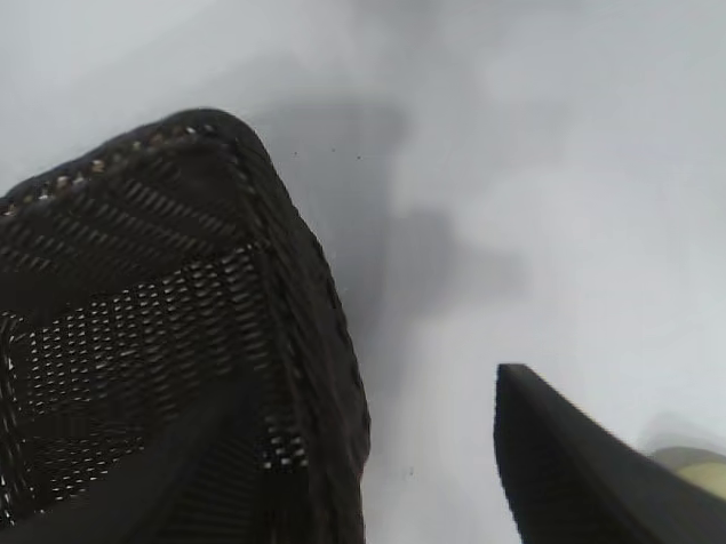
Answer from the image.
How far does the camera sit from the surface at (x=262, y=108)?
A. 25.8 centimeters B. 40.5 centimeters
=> B
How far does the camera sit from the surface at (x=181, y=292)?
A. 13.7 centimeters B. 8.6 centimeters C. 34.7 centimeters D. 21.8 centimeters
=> C
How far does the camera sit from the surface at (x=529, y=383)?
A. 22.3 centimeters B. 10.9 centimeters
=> B
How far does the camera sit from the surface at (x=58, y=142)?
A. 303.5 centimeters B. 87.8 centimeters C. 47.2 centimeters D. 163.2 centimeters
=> C
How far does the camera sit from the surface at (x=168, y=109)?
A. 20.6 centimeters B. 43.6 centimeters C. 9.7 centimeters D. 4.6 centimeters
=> B
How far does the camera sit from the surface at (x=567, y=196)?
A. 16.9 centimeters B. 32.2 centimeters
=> B
